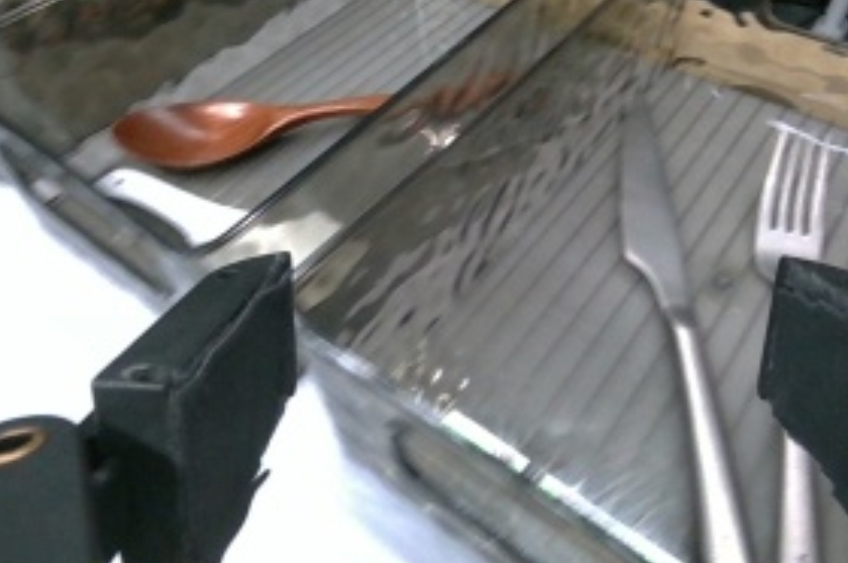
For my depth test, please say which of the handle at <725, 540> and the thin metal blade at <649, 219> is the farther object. thin metal blade
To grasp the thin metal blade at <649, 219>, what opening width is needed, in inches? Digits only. 0.8
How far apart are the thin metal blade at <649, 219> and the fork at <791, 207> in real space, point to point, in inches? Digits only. 2.3
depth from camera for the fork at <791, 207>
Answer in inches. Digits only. 10.2
